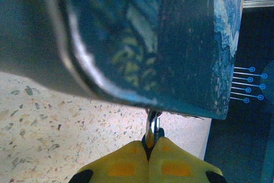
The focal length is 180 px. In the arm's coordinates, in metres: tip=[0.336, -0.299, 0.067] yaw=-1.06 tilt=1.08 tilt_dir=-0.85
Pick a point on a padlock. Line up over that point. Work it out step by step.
Padlock: pixel (150, 137)
Going straight down, the gripper lands at: (78, 125)
Error right in the image ≈ -0.004 m
Error up in the image ≈ 0.010 m (measured parallel to the ground, though from here the point appears below the landing spot)
Image right, in the arm's axes = (cos(yaw), sin(yaw)) = (cos(-1.06), sin(-1.06)) = (0.489, -0.872)
Image up, in the arm's axes = (-sin(yaw), cos(yaw)) = (0.872, 0.489)
Move = error right · image right + error up · image up = -0.004 · (0.489, -0.872) + 0.010 · (0.872, 0.489) = (0.007, 0.008) m
Goal = tip + move = (0.336, -0.299) + (0.007, 0.008) = (0.343, -0.291) m
Distance to move = √(0.007² + 0.008²) = 0.011 m
Lined up before the move (within 0.02 m)? 0.011 < 0.02, so yes
